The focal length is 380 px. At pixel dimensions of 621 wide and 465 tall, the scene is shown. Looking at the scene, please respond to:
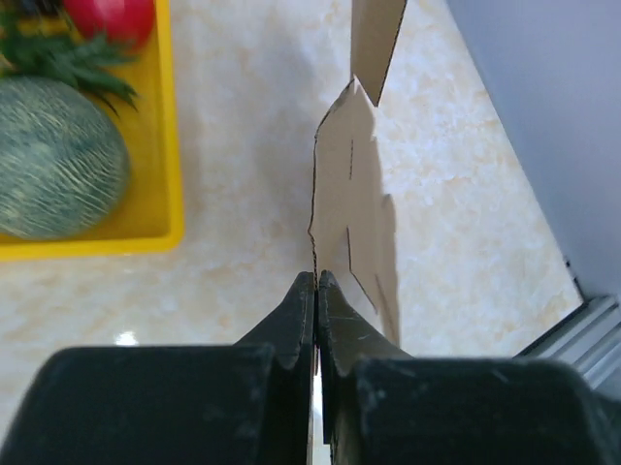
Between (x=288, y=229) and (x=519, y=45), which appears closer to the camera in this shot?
(x=288, y=229)

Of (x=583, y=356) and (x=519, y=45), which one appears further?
(x=519, y=45)

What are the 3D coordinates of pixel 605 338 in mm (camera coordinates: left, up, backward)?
(-456, -166, -588)

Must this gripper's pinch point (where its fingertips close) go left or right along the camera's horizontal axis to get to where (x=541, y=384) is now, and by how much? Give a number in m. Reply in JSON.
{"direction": "right", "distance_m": 0.018}

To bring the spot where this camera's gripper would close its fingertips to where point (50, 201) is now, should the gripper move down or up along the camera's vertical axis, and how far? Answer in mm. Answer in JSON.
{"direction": "up", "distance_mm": 41}

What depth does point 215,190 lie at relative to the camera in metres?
0.404

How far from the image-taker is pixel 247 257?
1.318 feet

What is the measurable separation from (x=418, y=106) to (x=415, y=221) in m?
0.174

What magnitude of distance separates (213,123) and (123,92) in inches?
3.90

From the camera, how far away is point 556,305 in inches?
22.26

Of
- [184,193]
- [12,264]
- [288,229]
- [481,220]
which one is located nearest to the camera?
[12,264]

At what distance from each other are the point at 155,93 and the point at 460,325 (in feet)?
1.480

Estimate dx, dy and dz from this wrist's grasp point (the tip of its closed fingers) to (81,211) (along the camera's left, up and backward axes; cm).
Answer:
(17.0, 3.5, -12.2)

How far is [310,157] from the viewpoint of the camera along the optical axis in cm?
46.1

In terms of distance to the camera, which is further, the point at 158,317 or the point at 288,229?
the point at 288,229

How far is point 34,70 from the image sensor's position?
294mm

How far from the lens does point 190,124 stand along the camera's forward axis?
0.408 m

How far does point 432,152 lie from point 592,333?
1.245ft

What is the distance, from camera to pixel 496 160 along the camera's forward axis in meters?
0.582

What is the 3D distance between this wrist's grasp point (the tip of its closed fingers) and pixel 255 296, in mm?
259

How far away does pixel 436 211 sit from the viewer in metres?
0.514

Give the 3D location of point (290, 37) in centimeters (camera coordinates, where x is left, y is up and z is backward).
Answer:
(3.2, 25.1, -48.3)

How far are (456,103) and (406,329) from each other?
0.353 meters

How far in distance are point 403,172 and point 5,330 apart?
45.1 centimetres

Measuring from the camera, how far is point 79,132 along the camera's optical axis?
0.259 meters

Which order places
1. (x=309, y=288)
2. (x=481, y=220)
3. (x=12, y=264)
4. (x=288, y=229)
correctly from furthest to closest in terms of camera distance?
(x=481, y=220)
(x=288, y=229)
(x=12, y=264)
(x=309, y=288)

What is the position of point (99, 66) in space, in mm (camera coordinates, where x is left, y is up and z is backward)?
(190, 147, -329)
